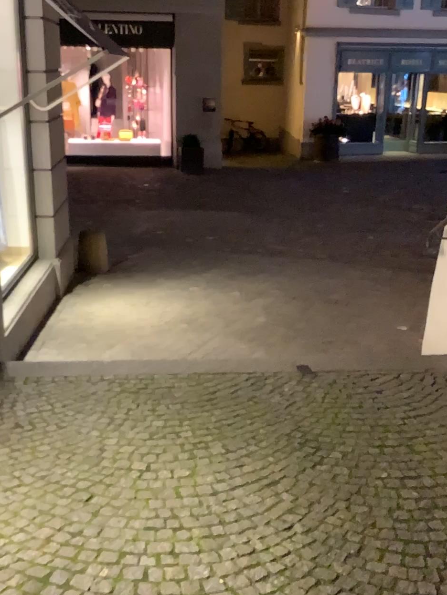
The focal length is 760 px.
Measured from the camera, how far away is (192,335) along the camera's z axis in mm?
4478

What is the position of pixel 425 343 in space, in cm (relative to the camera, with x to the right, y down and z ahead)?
(118, 27, 446)

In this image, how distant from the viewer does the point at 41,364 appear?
3.98 m

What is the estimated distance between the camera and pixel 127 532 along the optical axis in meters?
2.39

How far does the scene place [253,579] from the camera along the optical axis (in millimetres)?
2169

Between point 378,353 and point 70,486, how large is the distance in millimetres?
2160

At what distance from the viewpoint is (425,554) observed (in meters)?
2.32

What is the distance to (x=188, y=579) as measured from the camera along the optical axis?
7.07 ft

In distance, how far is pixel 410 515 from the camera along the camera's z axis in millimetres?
2547

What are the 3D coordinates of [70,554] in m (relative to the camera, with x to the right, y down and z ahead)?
(-0.45, 0.76, 2.25)

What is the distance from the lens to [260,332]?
4.58 meters

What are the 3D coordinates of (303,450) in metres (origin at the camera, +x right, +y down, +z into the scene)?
(0.32, 0.62, 3.05)

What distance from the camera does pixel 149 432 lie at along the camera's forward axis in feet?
10.5
